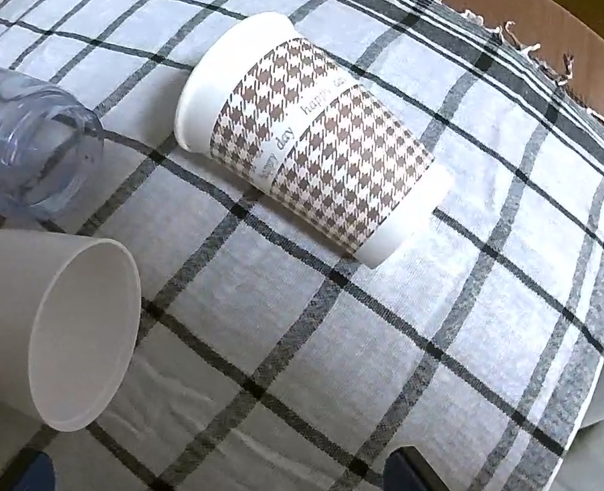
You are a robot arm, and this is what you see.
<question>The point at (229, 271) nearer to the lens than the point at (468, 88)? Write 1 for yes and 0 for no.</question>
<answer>1</answer>
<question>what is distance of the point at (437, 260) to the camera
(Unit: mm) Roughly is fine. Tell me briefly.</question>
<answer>182 mm.</answer>
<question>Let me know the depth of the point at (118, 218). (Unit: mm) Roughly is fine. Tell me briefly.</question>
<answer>Looks like 178 mm.</answer>
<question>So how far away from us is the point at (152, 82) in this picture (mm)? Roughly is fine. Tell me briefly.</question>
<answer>Estimated at 212 mm.</answer>
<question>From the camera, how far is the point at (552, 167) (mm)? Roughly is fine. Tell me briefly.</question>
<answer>Estimated at 215 mm.</answer>
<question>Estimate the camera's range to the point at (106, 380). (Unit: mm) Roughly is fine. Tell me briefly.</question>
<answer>Close to 136 mm.</answer>
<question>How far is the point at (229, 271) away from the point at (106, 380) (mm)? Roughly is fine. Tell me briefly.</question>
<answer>Roughly 68 mm in a straight line.</answer>
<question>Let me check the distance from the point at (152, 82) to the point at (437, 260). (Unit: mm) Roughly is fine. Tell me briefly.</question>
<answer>The distance is about 176 mm.</answer>
